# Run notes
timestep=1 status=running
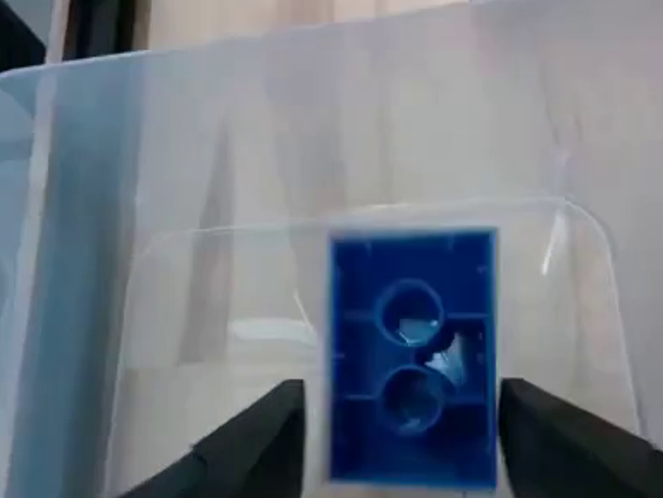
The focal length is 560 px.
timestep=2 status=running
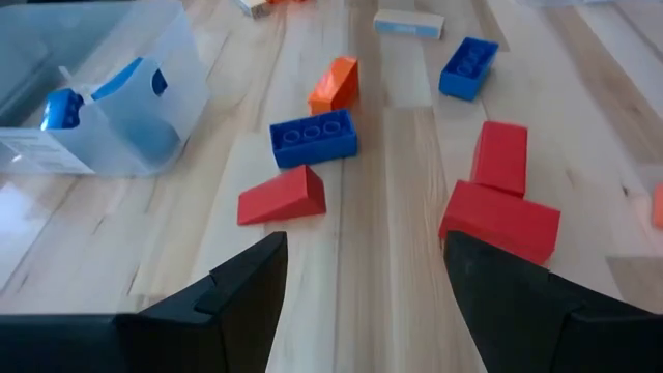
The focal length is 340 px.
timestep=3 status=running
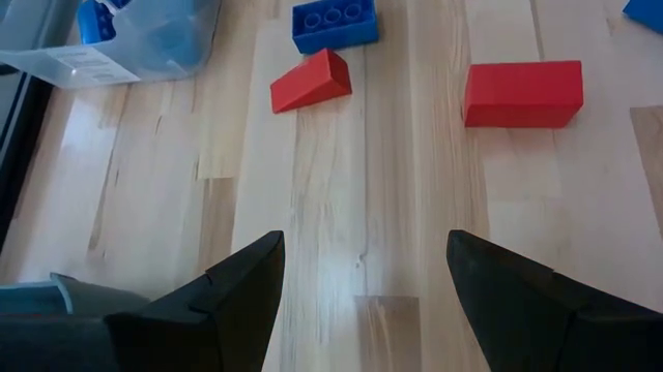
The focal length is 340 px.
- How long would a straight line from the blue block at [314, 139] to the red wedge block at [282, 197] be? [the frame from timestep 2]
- Just about 5.6 centimeters.
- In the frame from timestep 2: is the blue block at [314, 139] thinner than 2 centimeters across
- No
